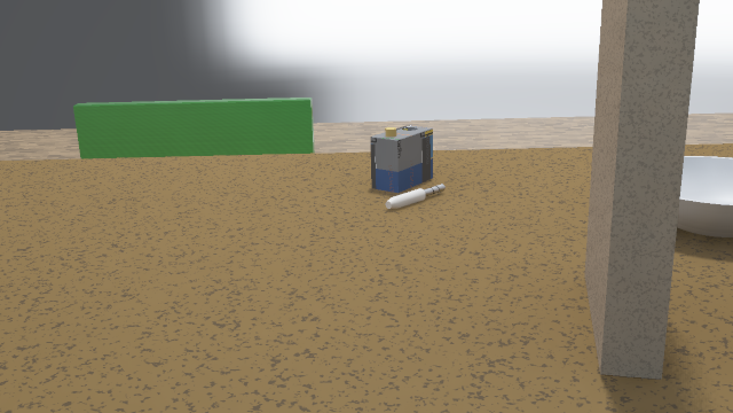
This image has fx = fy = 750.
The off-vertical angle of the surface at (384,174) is 0°.
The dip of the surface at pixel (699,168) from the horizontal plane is 61°.
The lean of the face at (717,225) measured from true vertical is 45°.
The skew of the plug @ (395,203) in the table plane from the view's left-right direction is 44°.
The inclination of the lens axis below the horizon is 17°.
